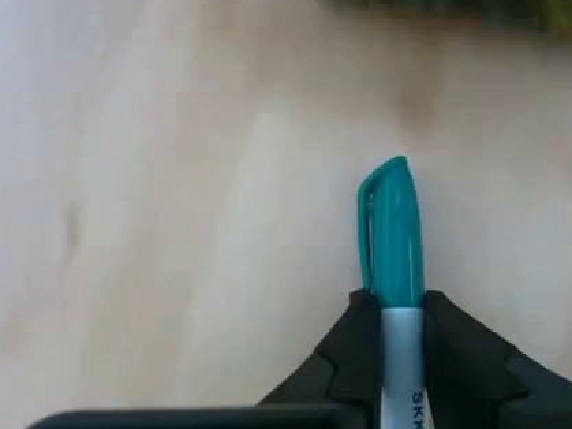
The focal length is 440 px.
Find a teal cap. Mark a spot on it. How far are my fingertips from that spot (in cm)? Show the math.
Where the fingertips would meet: pixel (395, 310), depth ≈ 11.0 cm
Teal cap: pixel (388, 215), depth ≈ 10.1 cm
Ahead = object depth - fingertip depth = 10.1 - 11.0 = -0.9 cm
Right of the fingertips ≈ -0.2 cm
Down from the fingertips ≈ -2.3 cm
Total distance = sqrt(ahead^2 + right^2 + down^2) = sqrt((-0.9)^2 + (-0.2)^2 + (-2.3)^2) = 2.5 cm
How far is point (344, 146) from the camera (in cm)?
11.3
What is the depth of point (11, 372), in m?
0.107
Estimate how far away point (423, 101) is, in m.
0.114
